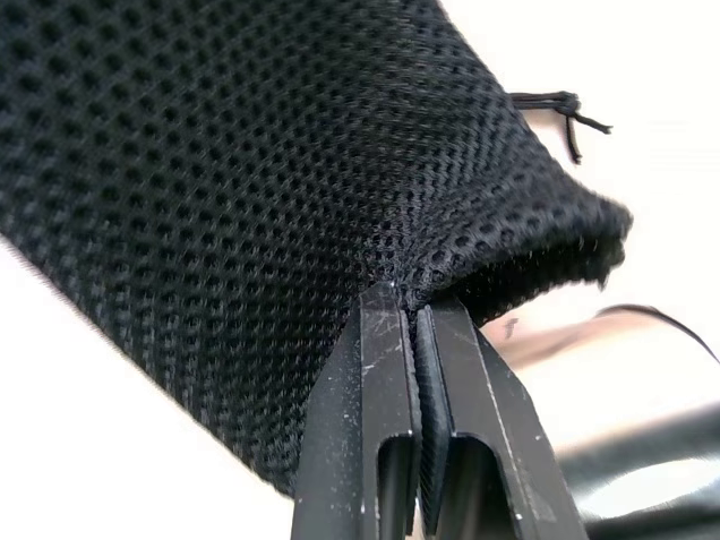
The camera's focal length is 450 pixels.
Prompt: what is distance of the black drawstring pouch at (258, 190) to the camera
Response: About 93 mm.

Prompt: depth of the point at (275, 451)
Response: About 102 mm.

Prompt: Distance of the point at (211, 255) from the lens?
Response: About 88 mm.

